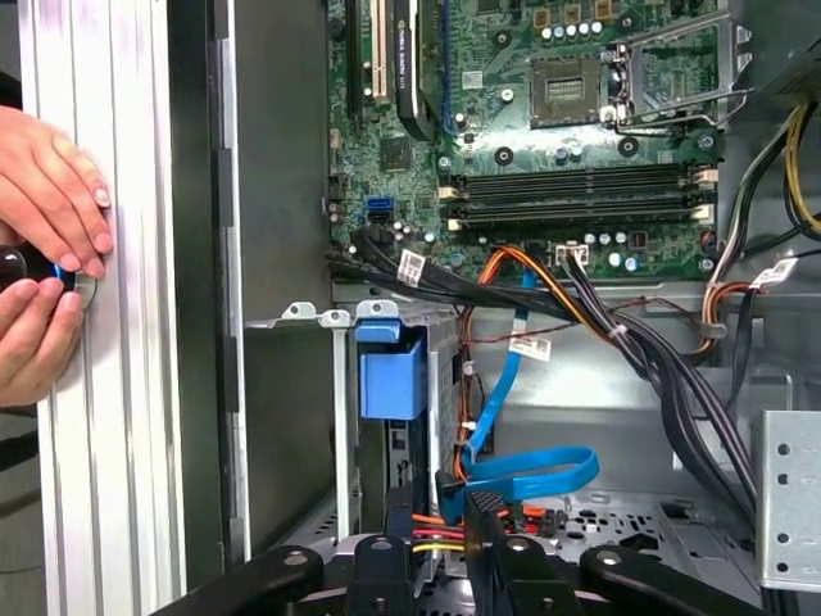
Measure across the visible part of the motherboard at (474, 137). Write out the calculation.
Real span ≈ 24.7 cm
Opposite edges: (329, 136), (721, 141)
Span in the image = √((721 - 329)² + (141 - 136)²) = 392 px
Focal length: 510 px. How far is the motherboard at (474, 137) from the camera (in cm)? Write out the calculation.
Depth = focal length · real span / span in the image = 510 · 24.7 / 392 = 32.1 cm
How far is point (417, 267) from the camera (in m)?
0.271
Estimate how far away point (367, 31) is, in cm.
34.1
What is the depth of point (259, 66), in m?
0.244
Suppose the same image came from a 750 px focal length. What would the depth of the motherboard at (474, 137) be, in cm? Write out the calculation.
Depth = focal length · real span / span in the image = 750 · 24.7 / 392 = 47.3 cm
